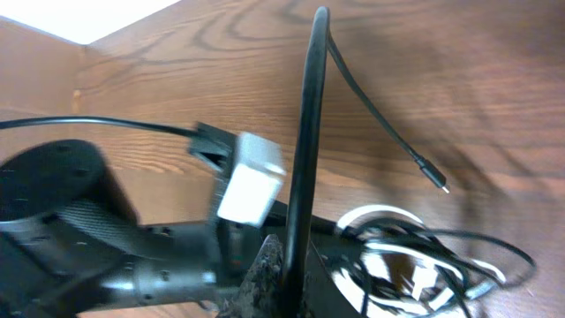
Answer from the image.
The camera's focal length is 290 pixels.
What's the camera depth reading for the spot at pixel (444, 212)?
About 11.4 inches.
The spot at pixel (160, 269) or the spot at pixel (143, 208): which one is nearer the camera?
The spot at pixel (160, 269), it seems.
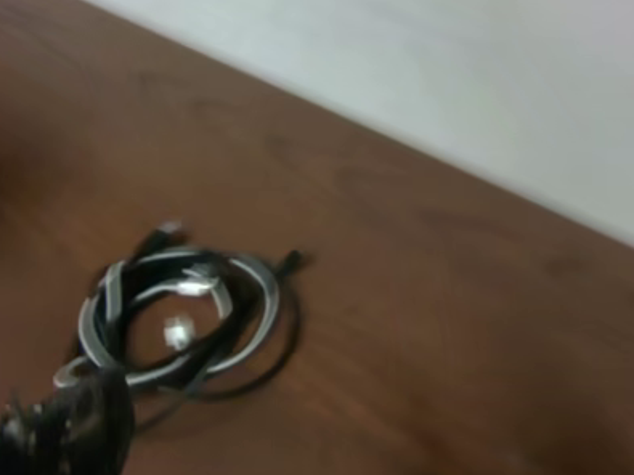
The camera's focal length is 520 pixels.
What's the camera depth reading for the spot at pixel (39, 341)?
About 15.7 inches.
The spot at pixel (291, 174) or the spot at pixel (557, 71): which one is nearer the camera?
The spot at pixel (557, 71), it seems.
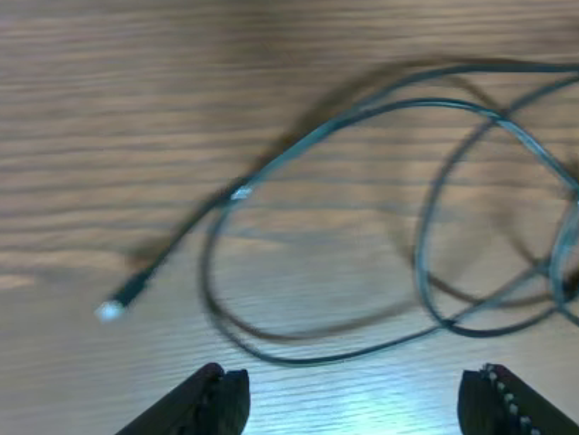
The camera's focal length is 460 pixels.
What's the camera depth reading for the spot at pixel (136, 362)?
About 10.6 inches.
